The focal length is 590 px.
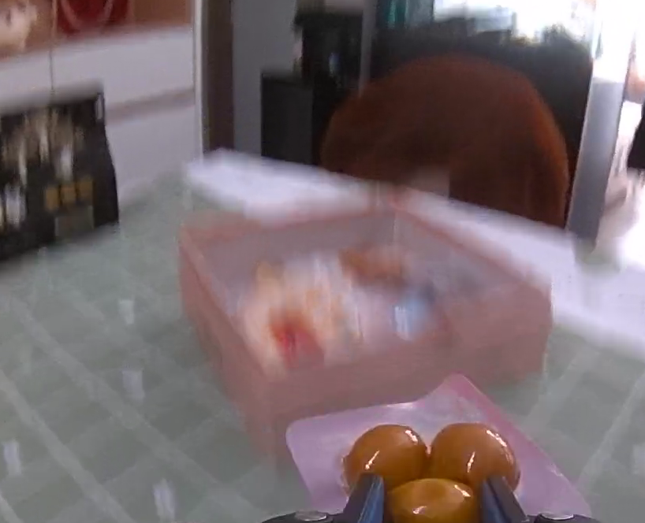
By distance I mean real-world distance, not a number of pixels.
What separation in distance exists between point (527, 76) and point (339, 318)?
1.898 metres

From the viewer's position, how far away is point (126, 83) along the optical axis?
4.578 feet

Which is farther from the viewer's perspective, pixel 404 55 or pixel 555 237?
pixel 404 55

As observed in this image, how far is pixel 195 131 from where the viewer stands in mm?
1579

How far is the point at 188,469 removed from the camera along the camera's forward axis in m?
0.307

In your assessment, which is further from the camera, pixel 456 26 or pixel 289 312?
pixel 456 26

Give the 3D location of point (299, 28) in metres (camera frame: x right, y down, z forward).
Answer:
(-0.133, -1.035, 2.486)

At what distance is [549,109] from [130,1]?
1449 millimetres

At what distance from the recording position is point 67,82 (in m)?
1.282

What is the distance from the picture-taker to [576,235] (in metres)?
2.215

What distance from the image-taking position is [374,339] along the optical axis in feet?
1.014

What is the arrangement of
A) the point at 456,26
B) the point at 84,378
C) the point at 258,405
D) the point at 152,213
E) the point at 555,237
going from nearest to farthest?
the point at 258,405, the point at 84,378, the point at 555,237, the point at 152,213, the point at 456,26

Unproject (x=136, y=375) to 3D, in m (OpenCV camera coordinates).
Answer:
(-0.129, 0.074, 0.387)

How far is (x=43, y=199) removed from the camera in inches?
22.63

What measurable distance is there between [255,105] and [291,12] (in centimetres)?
58.0

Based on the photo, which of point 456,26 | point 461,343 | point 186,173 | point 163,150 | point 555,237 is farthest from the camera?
point 456,26

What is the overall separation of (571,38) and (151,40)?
57.85 inches

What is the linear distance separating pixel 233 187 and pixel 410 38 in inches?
70.54

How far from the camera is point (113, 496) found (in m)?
0.288

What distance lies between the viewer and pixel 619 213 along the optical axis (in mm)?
2940

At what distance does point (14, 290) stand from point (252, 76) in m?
2.799

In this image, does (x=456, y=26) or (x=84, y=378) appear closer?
(x=84, y=378)

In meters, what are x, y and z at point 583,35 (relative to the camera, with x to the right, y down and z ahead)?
(0.917, -0.873, 1.920)
